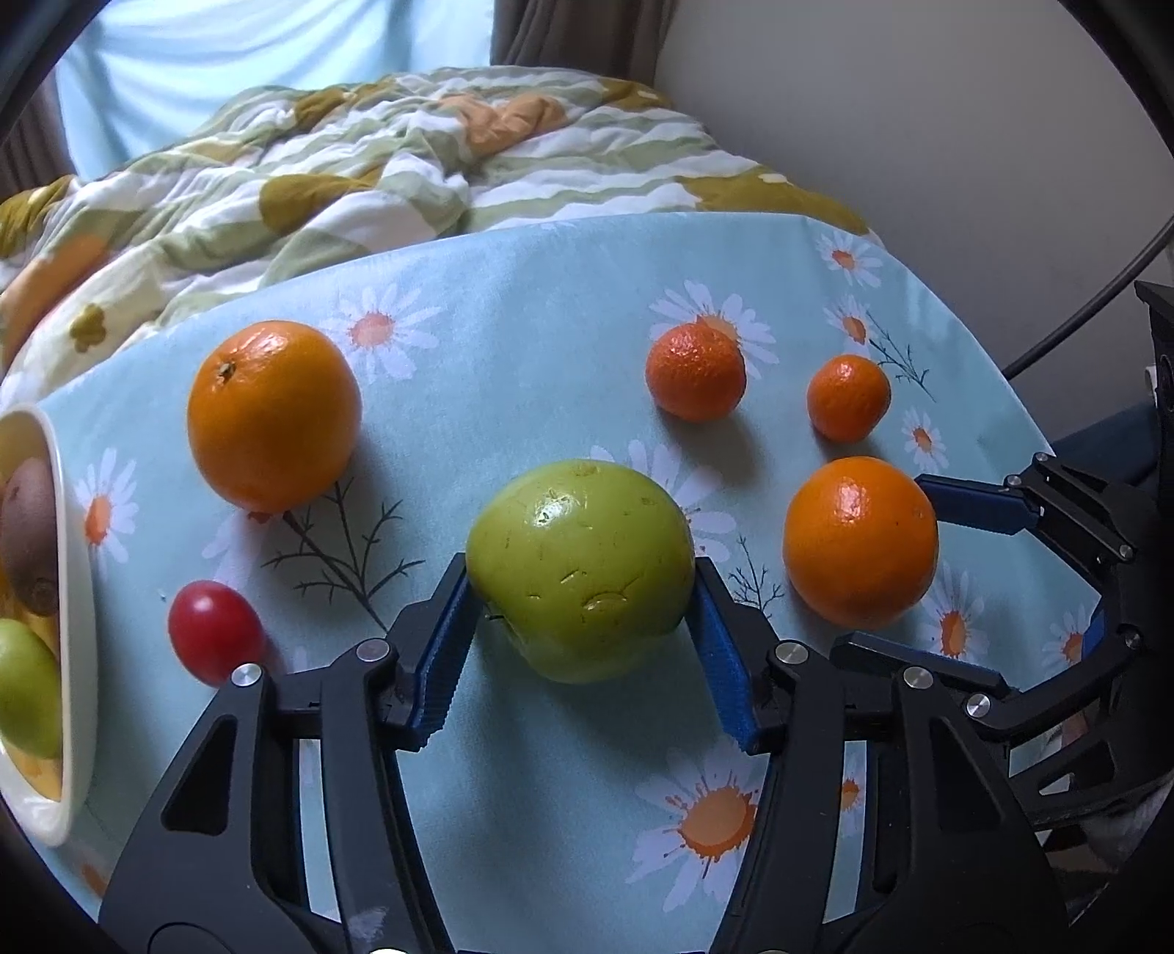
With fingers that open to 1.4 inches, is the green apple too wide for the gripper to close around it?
yes

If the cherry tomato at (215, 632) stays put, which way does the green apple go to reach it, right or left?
left

